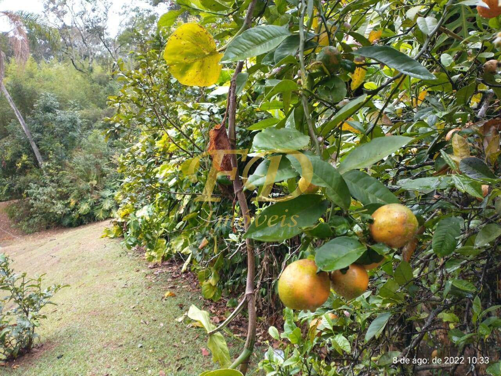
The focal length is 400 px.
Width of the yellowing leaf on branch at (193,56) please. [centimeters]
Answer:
Maybe 9.0 cm.
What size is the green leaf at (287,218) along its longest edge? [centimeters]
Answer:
Approximately 11.1 cm.
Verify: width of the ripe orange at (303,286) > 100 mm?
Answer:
No.
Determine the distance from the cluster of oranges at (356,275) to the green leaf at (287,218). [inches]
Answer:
The distance is about 4.1 in.
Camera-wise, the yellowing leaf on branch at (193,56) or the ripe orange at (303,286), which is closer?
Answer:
The ripe orange sits closer.
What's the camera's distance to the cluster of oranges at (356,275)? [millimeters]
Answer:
Somewhere near 472 mm.
